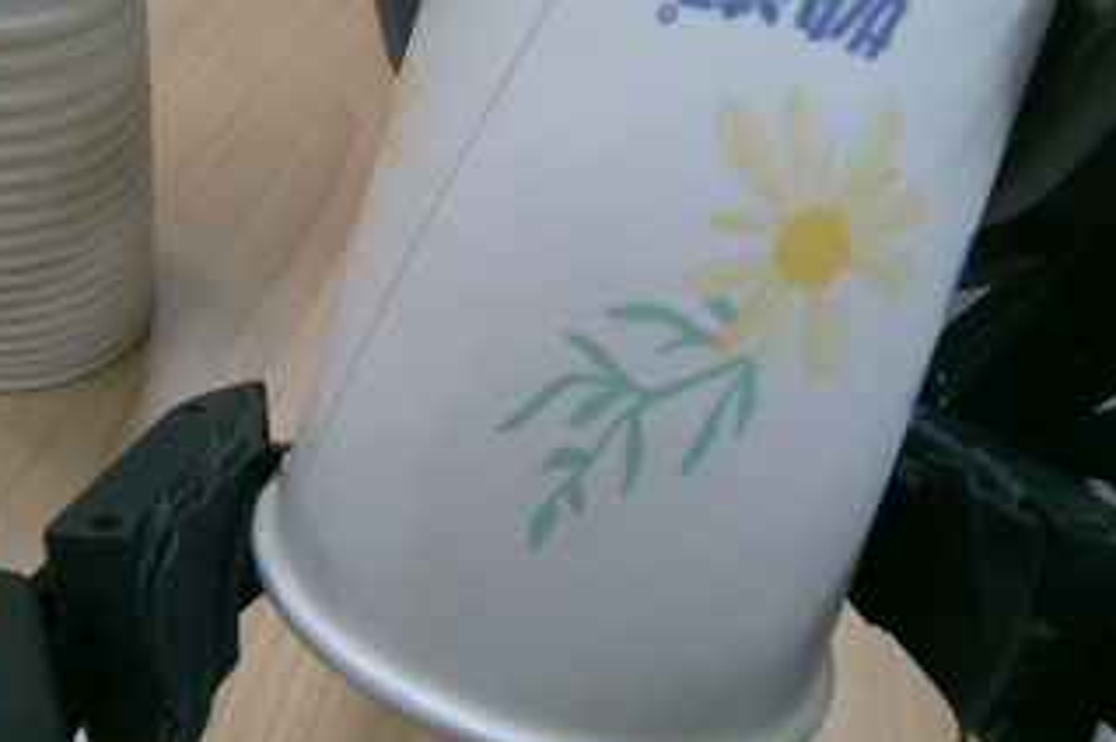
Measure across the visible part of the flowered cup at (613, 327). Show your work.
Real size ≈ 5.4 cm
Endpoints: (356, 245), (905, 421)
Apparent size = √((905 − 356)² + (421 − 245)²) = 577 px
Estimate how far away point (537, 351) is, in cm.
6.4
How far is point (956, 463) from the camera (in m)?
0.080
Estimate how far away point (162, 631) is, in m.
0.070
